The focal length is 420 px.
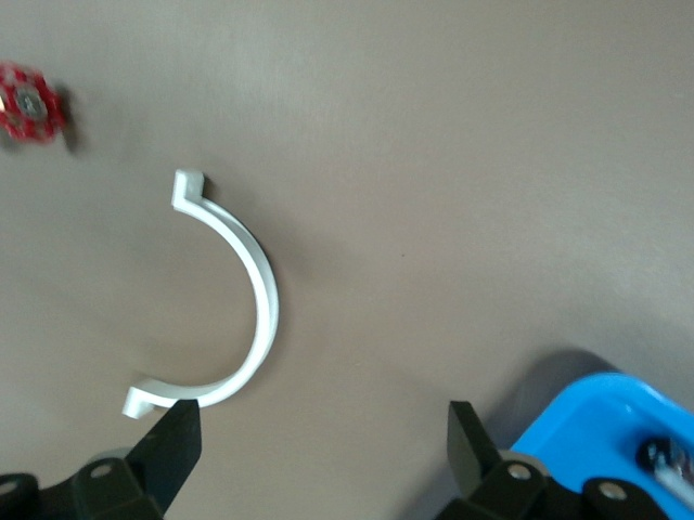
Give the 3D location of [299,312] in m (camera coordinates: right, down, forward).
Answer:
(-0.038, 0.036, 0.318)

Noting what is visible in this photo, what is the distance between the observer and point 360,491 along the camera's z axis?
33.9cm

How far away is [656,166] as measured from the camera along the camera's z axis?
267 mm

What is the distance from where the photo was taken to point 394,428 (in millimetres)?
325

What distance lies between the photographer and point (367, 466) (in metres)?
0.334

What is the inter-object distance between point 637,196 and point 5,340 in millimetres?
508

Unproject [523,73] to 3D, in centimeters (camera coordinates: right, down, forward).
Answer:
(11.1, -12.3, 26.8)

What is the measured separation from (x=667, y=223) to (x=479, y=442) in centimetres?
24.2

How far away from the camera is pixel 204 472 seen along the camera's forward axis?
35.8 cm

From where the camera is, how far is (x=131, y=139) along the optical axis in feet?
1.027

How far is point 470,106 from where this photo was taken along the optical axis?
0.276m

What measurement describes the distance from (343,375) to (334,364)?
0.011m

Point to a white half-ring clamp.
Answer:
(267,306)

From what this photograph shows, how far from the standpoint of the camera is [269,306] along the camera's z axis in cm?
29.7

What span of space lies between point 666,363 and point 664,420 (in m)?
0.043

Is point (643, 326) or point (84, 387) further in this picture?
point (84, 387)

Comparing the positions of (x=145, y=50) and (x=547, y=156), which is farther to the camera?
(x=145, y=50)

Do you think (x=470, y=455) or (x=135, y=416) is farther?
(x=135, y=416)
